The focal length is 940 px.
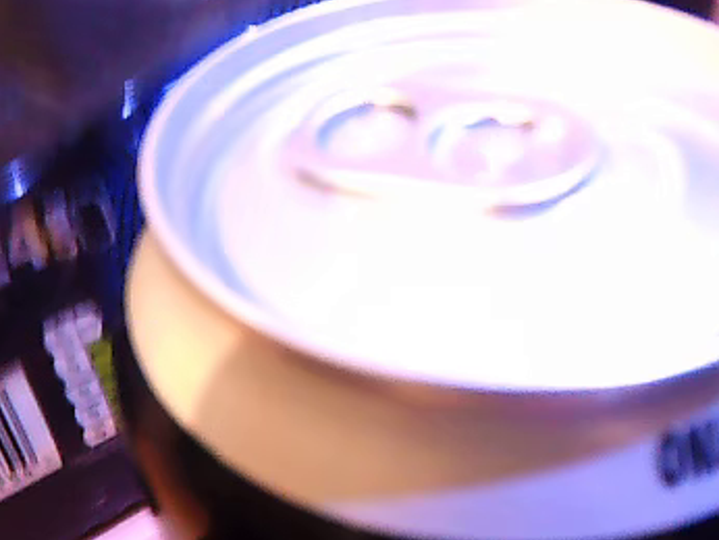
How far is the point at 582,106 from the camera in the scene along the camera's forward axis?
0.076 meters

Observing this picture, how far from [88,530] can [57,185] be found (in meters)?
0.110

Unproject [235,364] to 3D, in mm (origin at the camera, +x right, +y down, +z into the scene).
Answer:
(-8, 6, 61)

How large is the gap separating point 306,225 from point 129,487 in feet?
0.759

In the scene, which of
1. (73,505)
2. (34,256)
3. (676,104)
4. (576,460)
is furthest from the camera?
(73,505)

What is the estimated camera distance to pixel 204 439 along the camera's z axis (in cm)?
6.3

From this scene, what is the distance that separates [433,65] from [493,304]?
30mm

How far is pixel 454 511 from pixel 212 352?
1.9 centimetres

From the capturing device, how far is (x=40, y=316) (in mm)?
236

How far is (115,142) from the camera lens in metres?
0.234

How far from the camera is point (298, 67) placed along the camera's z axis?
82 millimetres

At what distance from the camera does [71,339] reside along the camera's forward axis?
0.243 meters

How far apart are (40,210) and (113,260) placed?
0.076 feet

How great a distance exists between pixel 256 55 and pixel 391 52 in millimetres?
11

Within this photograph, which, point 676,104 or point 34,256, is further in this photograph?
point 34,256

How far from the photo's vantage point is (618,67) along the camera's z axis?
0.080 m

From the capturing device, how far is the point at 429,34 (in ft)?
0.280

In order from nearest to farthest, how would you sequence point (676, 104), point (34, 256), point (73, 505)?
point (676, 104)
point (34, 256)
point (73, 505)

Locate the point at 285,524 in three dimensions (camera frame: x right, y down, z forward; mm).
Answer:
(-5, 17, 61)

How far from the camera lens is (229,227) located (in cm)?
6.7

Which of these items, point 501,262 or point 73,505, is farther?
point 73,505

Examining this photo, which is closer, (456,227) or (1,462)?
(456,227)

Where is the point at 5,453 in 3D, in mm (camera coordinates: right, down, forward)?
(-90, 47, 244)
